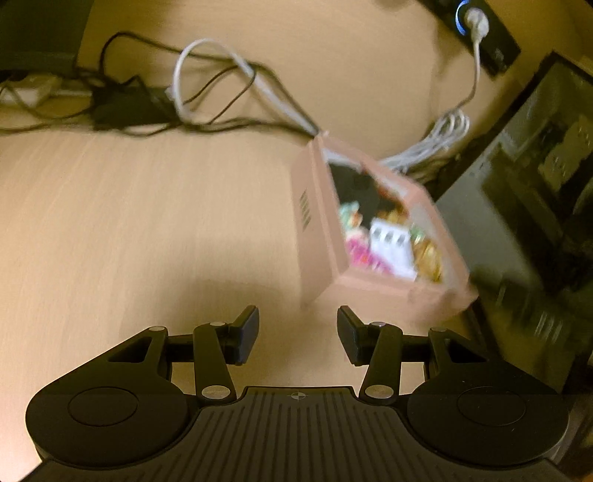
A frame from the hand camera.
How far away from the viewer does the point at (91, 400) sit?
around 4.6 centimetres

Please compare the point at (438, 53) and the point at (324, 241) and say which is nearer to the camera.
the point at (324, 241)

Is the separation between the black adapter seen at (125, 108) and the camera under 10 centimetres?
no

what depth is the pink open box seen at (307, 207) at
around 27.1 centimetres

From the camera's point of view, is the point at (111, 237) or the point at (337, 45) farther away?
the point at (337, 45)

